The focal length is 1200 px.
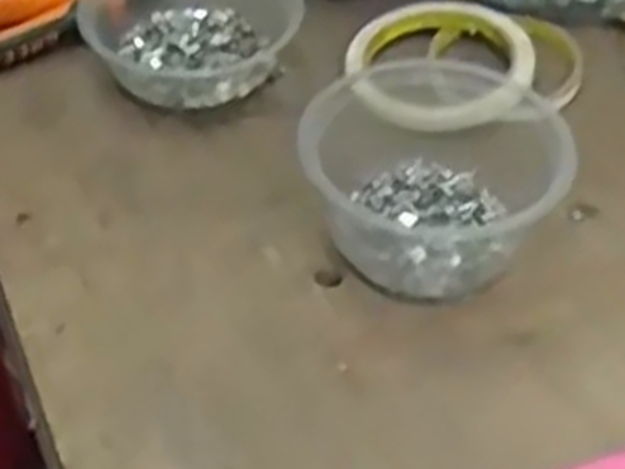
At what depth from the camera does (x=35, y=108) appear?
595mm

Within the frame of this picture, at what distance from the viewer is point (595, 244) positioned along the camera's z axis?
1.806 ft

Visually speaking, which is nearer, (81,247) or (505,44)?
(81,247)

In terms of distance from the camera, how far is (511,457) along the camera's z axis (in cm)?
47.0

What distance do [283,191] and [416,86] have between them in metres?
0.08

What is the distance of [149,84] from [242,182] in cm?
7.5

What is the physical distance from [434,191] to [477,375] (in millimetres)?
94

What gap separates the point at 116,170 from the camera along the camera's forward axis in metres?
0.57

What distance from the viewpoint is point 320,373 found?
1.629 ft

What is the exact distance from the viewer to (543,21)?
646 millimetres

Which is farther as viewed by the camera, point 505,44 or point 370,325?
point 505,44

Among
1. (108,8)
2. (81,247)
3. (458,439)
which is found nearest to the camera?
(458,439)

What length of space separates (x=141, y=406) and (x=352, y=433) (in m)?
0.08

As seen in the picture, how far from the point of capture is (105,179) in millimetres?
561

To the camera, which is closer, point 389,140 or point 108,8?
point 389,140

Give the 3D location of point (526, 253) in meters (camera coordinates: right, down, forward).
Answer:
(0.096, 0.008, 0.545)

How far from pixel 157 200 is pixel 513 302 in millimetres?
168

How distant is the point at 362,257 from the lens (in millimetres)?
525

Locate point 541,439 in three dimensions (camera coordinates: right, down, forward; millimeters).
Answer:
(89, 79, 476)

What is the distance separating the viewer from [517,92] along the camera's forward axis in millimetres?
605

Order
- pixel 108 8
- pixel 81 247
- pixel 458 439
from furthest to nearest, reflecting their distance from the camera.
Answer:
pixel 108 8
pixel 81 247
pixel 458 439

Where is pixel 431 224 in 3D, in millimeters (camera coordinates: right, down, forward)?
(52, -4, 530)

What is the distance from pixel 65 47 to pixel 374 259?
0.723 feet
